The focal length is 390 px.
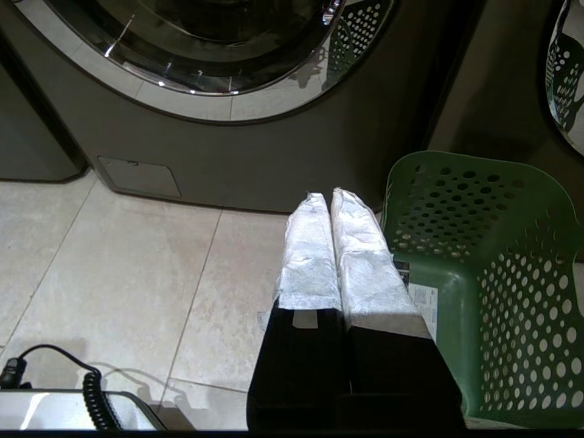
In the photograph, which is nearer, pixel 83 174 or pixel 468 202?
pixel 468 202

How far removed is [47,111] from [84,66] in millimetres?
291

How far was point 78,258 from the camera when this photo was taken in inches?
34.65

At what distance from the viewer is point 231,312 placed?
0.813 m

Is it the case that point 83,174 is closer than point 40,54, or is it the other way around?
point 40,54

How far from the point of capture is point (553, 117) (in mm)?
555

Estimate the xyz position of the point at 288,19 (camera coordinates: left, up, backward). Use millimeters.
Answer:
(6, 272, -531)

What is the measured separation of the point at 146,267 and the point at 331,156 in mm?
474

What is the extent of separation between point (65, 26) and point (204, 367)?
0.615m

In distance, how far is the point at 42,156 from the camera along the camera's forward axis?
2.946 feet

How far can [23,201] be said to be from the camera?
3.165ft

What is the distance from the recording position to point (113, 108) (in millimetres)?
704

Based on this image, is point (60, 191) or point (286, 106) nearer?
point (286, 106)

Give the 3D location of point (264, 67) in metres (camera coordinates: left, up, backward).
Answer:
(0.043, 0.231, -0.598)

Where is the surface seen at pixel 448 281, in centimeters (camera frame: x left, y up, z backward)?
(-34.0, -13.7, -85.0)

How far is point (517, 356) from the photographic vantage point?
2.096ft

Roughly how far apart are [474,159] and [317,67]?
28.5 centimetres

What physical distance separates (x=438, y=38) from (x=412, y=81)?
68 millimetres

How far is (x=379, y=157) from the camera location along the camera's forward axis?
2.425ft

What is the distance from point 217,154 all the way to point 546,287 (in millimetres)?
611

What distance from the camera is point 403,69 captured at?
0.568 meters
